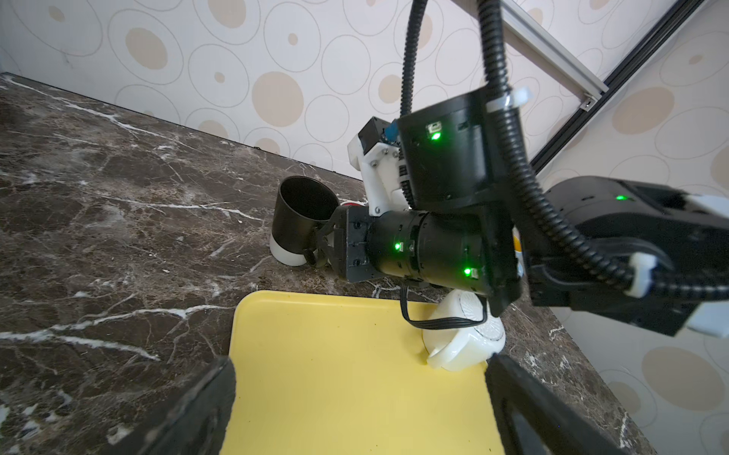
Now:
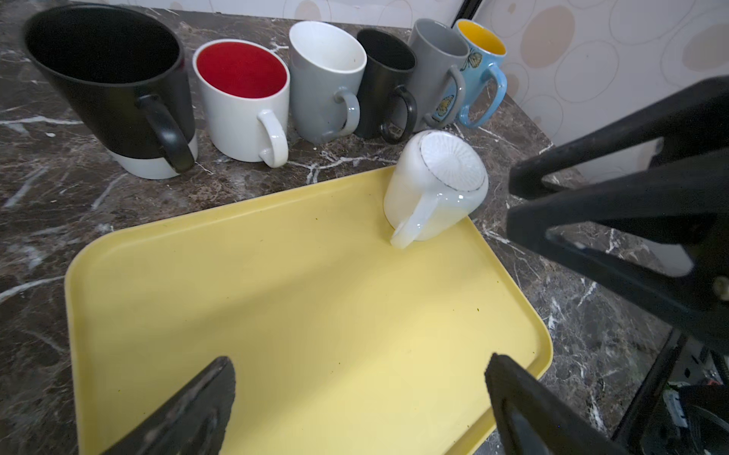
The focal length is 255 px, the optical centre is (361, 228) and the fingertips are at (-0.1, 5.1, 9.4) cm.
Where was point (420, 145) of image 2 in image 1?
[460, 296]
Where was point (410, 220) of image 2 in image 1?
[448, 346]
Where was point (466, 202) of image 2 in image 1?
[488, 347]
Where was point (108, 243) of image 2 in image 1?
[256, 296]
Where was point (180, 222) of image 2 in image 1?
[296, 297]
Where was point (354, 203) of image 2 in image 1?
[401, 321]
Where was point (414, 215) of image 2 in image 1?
[451, 343]
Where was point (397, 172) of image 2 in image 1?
[438, 309]
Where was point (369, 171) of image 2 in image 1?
[414, 301]
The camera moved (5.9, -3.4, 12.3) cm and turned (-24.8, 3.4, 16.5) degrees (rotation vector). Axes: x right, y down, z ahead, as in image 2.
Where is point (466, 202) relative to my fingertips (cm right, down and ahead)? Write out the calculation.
Match in image 1: (488, 347)
Lens distortion: small
Corrected for the turn = (488, 347) rotated by (24.8, -3.4, -16.5) degrees = (473, 195)
Disparity in x = 473 - 466 = 7 px, too small to triangulate
Estimated depth ≈ 23.1 cm
Right of the camera ≈ 9.5 cm
Down from the camera ≈ -2.2 cm
From the fingertips = (right, down, depth) - fingertips = (9.5, -2.2, 23.1) - (-0.1, 5.1, 9.4) = (9.6, -7.3, 13.7) cm
Between the fingers? no
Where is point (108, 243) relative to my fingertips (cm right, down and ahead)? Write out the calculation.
Match in image 1: (256, 296)
Lens distortion: small
Corrected for the turn = (256, 296) rotated by (24.8, -3.4, -16.5) degrees = (251, 214)
Disparity in x = 251 - 108 = 143 px
Pixels from centre = 251 - 361 = -110 px
Depth = (focal length × move right - pixels from centre × move ahead) / disparity = (255 × 5.9 - (-110) × 12.3) / 143 = (1504.5 - (-1353)) / 143 = 2857.5 / 143 = 20.0 cm
Right of the camera = (x - centre x) × depth / focal length = (108 - 361) × 20.0 / 255 = -19.8 cm
Down from the camera = (y - centre y) × depth / focal length = (243 - 228) × 20.0 / 255 = 1.2 cm
From the fingertips = (right, down, depth) - fingertips = (-19.8, 1.2, 20.0) - (-0.1, 5.1, 9.4) = (-19.7, -3.9, 10.6) cm
Between the fingers? no
